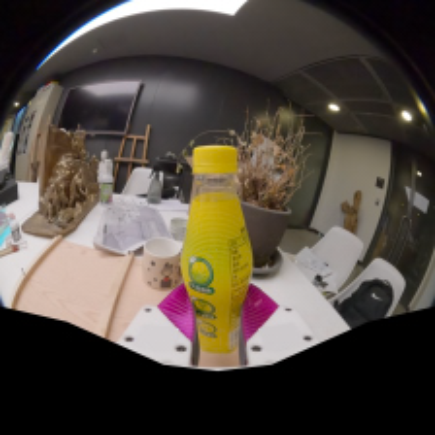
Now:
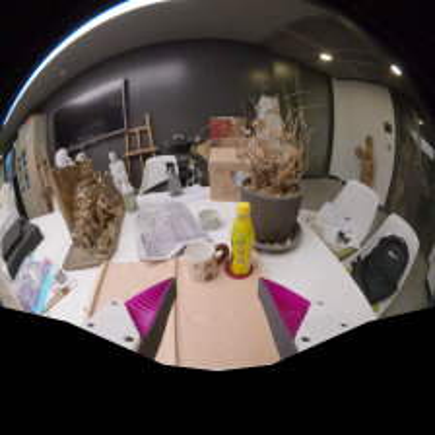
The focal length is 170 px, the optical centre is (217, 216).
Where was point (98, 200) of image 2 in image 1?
[75, 174]
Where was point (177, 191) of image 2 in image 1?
[156, 199]
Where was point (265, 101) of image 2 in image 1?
[263, 142]
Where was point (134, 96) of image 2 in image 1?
[144, 103]
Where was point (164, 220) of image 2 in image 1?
[133, 219]
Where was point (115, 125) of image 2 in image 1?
[117, 126]
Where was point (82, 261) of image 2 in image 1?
[39, 227]
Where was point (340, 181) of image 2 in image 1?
[320, 234]
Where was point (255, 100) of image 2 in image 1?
hidden
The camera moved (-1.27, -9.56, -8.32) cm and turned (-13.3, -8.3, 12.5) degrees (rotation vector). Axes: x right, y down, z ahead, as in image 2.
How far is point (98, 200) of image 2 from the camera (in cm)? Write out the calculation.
In image 1: (75, 174)
Lens distortion: too large to triangulate
Depth by eye ≈ 62.5 cm
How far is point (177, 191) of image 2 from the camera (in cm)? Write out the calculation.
In image 1: (156, 199)
Lens distortion: small
With the camera's turn undone = (156, 199) rotated by (13.3, 8.3, -12.5) degrees = (174, 171)
Disparity in y = 171 - 191 = -20 px
Pixels from centre = 171 - 216 = -45 px
Depth = (focal length · move down - pixels from centre · move ahead) / disparity = (170 · (-9.56) - (-45) · (-8.32)) / (-20) = (-1625.2 - 374.4) / (-20) = -1999.6 / (-20) = 100.0 cm
